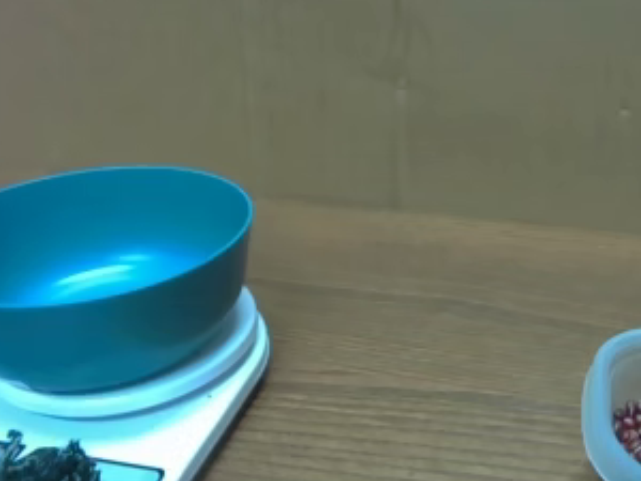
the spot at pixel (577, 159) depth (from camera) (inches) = 22.2
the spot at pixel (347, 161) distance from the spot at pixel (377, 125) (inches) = 1.8
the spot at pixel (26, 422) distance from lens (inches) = 14.6
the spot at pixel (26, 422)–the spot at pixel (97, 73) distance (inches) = 16.9
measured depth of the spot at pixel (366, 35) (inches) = 23.3
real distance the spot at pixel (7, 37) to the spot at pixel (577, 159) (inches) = 22.1
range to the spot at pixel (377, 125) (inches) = 24.4
